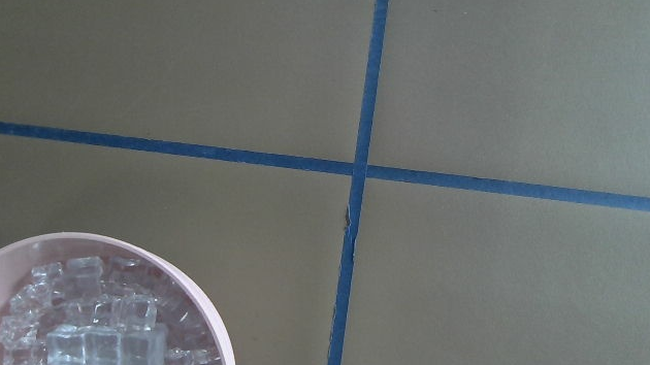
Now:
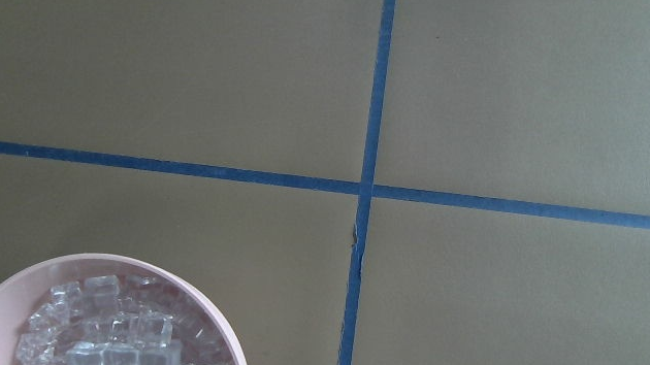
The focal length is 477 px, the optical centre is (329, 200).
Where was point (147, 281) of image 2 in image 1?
[131, 263]
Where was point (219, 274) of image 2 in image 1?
[207, 257]
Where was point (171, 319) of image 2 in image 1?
[156, 301]
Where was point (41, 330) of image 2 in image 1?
[23, 312]
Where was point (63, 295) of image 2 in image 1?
[44, 276]
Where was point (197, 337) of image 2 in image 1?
[182, 321]
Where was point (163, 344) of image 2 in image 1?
[147, 328]
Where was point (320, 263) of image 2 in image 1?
[311, 246]
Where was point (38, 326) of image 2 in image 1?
[19, 308]
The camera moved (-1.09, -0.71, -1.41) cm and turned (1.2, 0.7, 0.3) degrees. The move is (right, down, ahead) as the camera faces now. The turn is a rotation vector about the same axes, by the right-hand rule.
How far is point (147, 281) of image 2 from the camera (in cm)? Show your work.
In image 1: (131, 263)
Lens distortion: small
Without the rotation = (131, 263) rotated by (-1.2, -0.7, -0.3) degrees = (124, 275)
Shift in x = 124 - 147 = -23 px
Pixels from centre = 124 - 329 = -205 px
Depth = (focal length × move right - pixels from centre × move ahead) / shift = (477 × (-1.09) - (-205) × (-1.41)) / (-23) = (-519.93 - 289.05) / (-23) = -808.98 / (-23) = 35.2 cm
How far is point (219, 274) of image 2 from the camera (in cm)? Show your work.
In image 1: (207, 257)
Lens distortion: small
Without the rotation = (207, 257) rotated by (-1.2, -0.7, -0.3) degrees = (201, 268)
Shift in x = 201 - 219 = -18 px
Pixels from centre = 201 - 329 = -128 px
Depth = (focal length × move right - pixels from centre × move ahead) / shift = (477 × (-1.09) - (-128) × (-1.41)) / (-18) = (-519.93 - 180.48) / (-18) = -700.41 / (-18) = 38.9 cm
